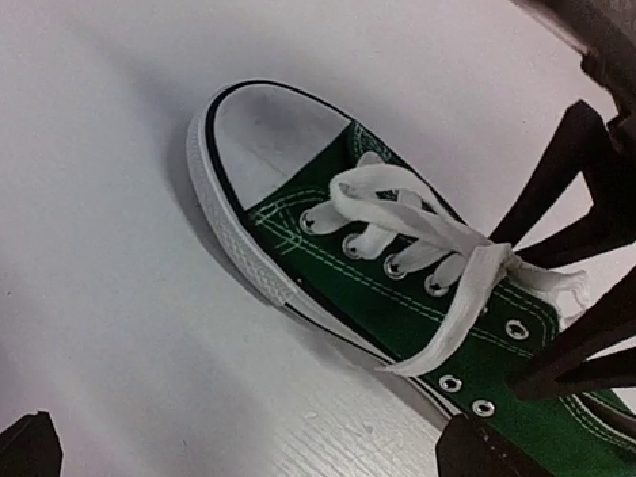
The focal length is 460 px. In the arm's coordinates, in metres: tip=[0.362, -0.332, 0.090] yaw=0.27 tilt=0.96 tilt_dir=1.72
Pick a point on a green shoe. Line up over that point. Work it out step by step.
Green shoe: at (336, 231)
Where the gripper would land: (219, 443)
Error right in the picture ~ 0.039 m
Error up in the picture ~ 0.077 m
Picture right, in the arm's axes = (cos(yaw), sin(yaw)) = (cos(0.27), sin(0.27)) = (0.964, 0.267)
Picture up, in the arm's axes = (-sin(yaw), cos(yaw)) = (-0.267, 0.964)
Move = error right * picture right + error up * picture up = 0.039 * (0.964, 0.267) + 0.077 * (-0.267, 0.964) = (0.017, 0.085) m
Goal = tip + move = (0.362, -0.332) + (0.017, 0.085) = (0.379, -0.247) m
Length of the move = sqrt(0.017**2 + 0.085**2) = 0.087 m
Lined up before moving (within 0.02 m)? 0.087 >= 0.02, so no
